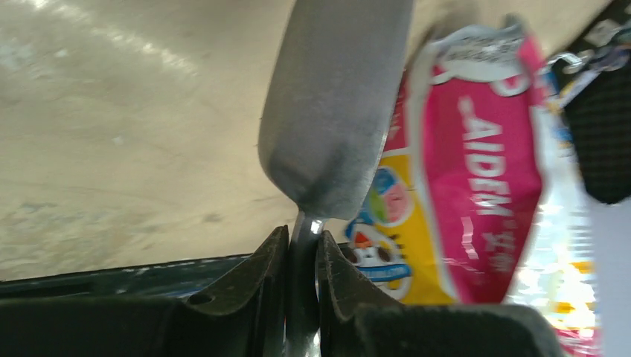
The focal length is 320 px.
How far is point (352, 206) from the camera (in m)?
0.122
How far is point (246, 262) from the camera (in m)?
0.101
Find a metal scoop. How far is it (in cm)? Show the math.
Location: (334, 85)
Edge pixels: (259, 155), (369, 182)
Apparent span = sqrt((369 - 259)**2 + (182 - 155)**2) = 113 px
Real span ~ 4.2 cm
Depth = focal length * real span / apparent span = 320 * 4.2 / 113 = 11.9 cm
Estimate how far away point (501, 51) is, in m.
0.245
